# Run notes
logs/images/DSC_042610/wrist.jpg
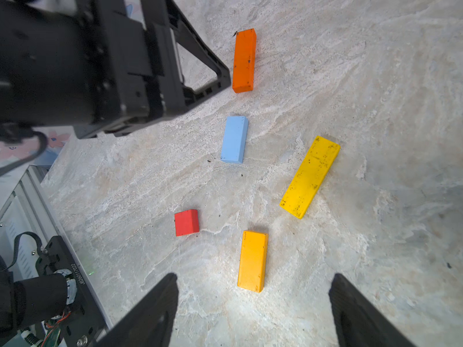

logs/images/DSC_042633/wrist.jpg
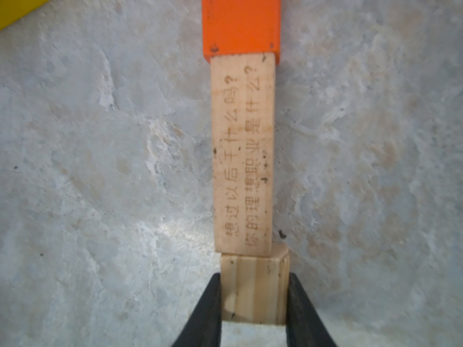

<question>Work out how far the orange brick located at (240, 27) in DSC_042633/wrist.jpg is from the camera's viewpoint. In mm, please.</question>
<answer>72 millimeters</answer>
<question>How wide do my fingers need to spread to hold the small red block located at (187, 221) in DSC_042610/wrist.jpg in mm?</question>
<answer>34 millimeters</answer>
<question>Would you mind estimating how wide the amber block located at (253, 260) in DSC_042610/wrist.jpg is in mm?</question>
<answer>31 millimeters</answer>
